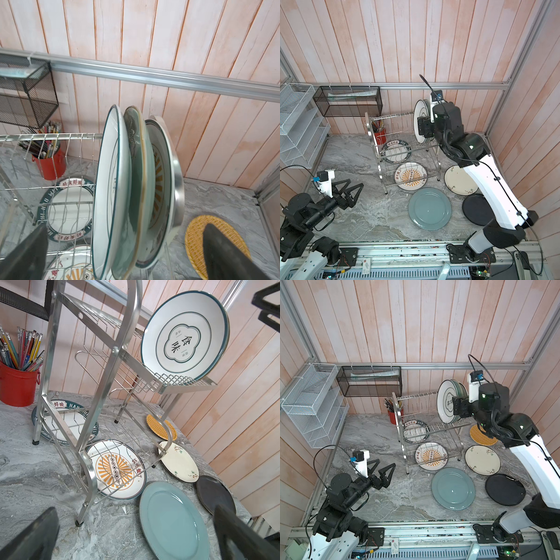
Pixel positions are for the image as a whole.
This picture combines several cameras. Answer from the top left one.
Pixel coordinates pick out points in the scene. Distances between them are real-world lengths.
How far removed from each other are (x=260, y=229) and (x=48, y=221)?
66.6 centimetres

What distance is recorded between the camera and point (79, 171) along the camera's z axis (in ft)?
2.191

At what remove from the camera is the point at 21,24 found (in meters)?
0.427

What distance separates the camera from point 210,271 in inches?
3.70

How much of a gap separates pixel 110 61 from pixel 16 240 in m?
0.546

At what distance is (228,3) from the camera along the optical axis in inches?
14.70

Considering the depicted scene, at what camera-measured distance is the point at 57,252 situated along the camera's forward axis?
45.4cm

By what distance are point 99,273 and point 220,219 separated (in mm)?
488

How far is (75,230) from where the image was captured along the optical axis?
516 millimetres

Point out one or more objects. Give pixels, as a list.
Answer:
- white green-rimmed plate (111, 192)

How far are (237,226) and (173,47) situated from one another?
55.1 cm

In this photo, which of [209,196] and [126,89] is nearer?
[126,89]

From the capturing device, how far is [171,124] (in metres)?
0.586

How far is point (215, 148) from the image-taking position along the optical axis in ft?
2.055

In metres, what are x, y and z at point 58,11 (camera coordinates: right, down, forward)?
(-0.201, -0.293, 0.405)

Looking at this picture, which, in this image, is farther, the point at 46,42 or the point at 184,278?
the point at 184,278

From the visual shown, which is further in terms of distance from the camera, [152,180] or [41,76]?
[41,76]

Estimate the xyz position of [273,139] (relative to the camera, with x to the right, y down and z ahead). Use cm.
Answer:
(40.3, -0.4, 57.9)
